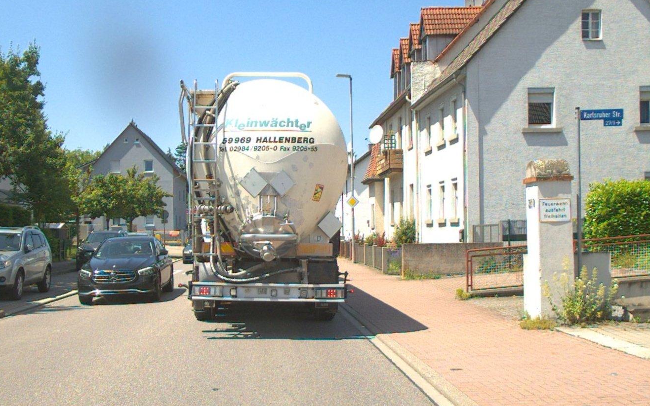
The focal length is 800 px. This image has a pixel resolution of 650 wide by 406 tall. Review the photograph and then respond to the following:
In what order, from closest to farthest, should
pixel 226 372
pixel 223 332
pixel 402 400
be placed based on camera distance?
1. pixel 402 400
2. pixel 226 372
3. pixel 223 332

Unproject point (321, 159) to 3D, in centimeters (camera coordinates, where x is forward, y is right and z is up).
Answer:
(1175, -6, 60)

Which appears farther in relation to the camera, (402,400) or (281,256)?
(281,256)

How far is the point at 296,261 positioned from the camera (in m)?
14.3

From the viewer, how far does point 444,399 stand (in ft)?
24.5

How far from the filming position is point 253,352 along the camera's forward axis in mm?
10209

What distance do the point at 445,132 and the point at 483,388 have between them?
24.4 meters

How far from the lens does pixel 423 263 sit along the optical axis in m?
24.4

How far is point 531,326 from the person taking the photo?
12.2 metres

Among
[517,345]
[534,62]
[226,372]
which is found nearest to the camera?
[226,372]

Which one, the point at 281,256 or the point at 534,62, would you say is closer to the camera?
the point at 281,256

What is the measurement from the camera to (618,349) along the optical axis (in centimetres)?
1005

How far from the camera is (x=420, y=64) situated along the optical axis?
120ft

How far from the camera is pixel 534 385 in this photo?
7967mm

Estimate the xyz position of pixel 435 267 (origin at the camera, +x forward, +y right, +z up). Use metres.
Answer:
(24.36, 3.35, -1.86)

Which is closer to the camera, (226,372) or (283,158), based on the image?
(226,372)

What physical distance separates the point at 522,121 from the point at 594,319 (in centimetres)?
1673

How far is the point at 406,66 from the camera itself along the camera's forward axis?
143 feet

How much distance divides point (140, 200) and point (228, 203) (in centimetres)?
3935

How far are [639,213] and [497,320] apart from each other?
38.0 ft

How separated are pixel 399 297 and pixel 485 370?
935 centimetres

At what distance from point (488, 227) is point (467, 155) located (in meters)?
2.50

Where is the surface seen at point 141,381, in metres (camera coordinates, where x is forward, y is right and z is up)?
(8.09, -1.90, -1.76)
